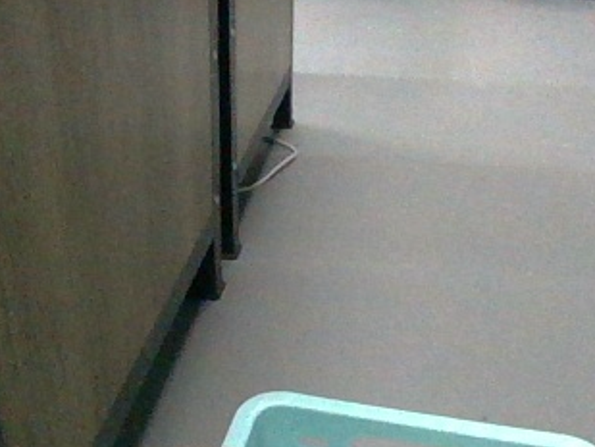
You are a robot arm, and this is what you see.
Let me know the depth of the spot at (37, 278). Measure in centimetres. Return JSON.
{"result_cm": 49.5}
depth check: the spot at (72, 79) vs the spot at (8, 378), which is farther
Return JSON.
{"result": "spot at (72, 79)"}
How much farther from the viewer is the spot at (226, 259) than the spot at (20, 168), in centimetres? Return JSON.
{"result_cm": 66.8}
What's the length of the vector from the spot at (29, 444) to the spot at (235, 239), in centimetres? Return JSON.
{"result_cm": 65.5}
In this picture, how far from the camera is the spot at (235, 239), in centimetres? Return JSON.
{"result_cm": 113.5}
